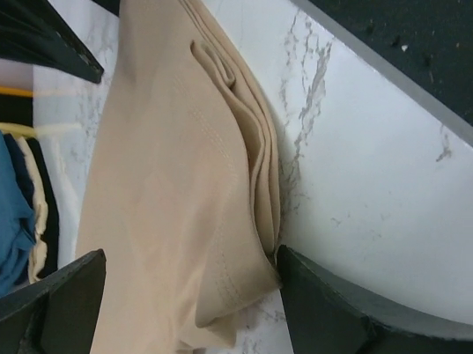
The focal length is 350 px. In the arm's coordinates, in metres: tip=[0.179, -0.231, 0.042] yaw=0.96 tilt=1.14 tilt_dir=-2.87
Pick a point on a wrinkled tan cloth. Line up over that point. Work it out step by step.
Wrinkled tan cloth: pixel (180, 210)
Going straight down, the gripper lands at: (229, 247)
Offset right in the picture ≈ -0.067 m
Offset up in the picture ≈ 0.001 m
Picture right, in the arm's axes = (cos(yaw), sin(yaw)) = (cos(0.96), sin(0.96)) = (0.574, 0.819)
Picture up, in the arm's axes = (-sin(yaw), cos(yaw)) = (-0.819, 0.574)
Move = offset right * picture right + offset up * picture up = -0.067 * (0.574, 0.819) + 0.001 * (-0.819, 0.574) = (-0.039, -0.054) m
Goal = tip + move = (0.179, -0.231) + (-0.039, -0.054) = (0.140, -0.285) m
Length of the move = sqrt((-0.039)^2 + (-0.054)^2) = 0.067 m
Lined up to begin with (within 0.02 m)? 0.067 >= 0.02, so no
